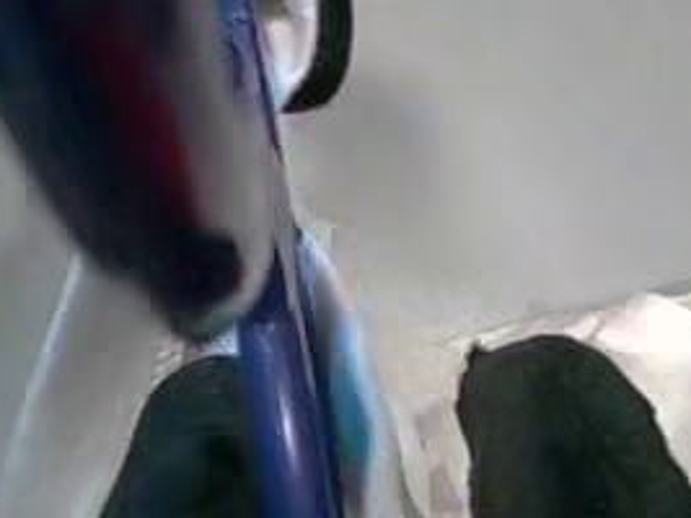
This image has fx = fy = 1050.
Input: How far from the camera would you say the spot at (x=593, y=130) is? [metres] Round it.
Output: 0.54
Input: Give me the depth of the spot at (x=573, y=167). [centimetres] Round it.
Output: 51
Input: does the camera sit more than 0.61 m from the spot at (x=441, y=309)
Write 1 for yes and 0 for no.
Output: 0
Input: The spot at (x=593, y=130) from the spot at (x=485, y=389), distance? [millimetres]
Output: 472
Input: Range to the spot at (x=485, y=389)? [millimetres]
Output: 85
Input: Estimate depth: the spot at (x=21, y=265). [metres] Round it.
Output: 0.38
